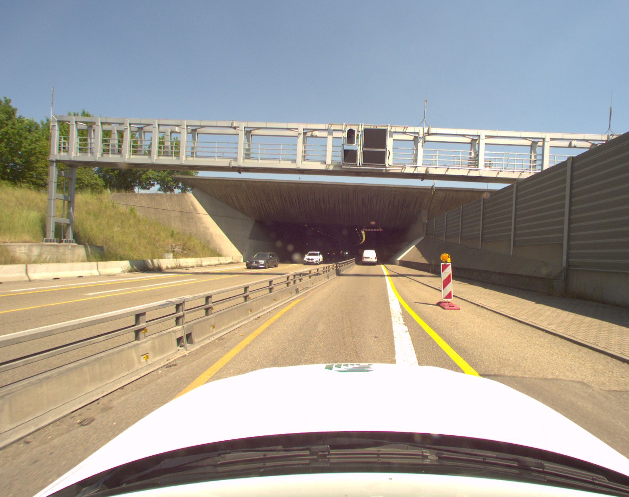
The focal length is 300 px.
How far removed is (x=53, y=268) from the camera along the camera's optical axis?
16997 millimetres

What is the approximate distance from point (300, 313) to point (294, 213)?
33.1 metres

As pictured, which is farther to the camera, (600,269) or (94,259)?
(94,259)

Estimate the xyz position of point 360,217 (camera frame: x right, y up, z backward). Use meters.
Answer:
(6.32, 4.09, -38.86)

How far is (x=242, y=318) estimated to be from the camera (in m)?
6.63

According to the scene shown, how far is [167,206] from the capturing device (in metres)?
35.6

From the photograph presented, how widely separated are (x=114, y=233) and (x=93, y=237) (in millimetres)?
3160

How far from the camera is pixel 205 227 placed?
37583 millimetres

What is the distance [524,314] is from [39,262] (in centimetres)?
2191

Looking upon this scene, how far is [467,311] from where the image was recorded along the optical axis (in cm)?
776

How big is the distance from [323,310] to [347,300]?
181cm

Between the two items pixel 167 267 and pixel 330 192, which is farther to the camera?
pixel 330 192

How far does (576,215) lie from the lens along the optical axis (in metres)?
10.2

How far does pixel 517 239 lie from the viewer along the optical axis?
46.8ft

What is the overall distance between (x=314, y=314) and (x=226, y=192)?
34.1m

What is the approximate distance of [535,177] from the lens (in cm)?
1298

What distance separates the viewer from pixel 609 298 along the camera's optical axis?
27.7ft

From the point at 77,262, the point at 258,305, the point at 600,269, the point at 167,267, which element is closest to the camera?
the point at 258,305

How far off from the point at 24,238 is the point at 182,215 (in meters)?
17.1

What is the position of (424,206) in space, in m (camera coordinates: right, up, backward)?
(13.83, 5.21, -35.59)

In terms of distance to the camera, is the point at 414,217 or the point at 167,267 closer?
the point at 167,267

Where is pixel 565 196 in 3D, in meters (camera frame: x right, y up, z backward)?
(10.05, 2.05, -10.81)

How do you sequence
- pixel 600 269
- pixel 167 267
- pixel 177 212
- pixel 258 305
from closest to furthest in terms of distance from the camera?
pixel 258 305 < pixel 600 269 < pixel 167 267 < pixel 177 212
